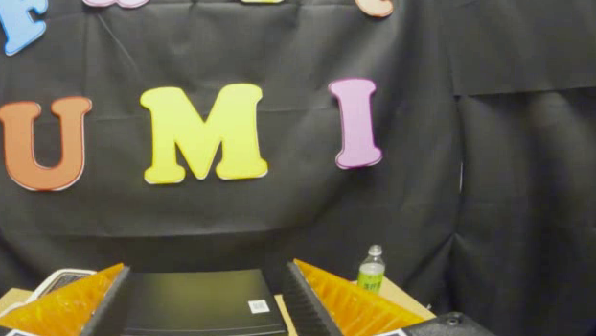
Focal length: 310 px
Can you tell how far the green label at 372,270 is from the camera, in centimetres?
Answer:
65.2
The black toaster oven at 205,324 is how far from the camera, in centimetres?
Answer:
40.5
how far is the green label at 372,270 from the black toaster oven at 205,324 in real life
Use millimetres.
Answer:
392
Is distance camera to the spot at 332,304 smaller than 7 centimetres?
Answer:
No
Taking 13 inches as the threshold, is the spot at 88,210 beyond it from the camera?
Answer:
Yes
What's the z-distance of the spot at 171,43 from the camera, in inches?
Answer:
29.8
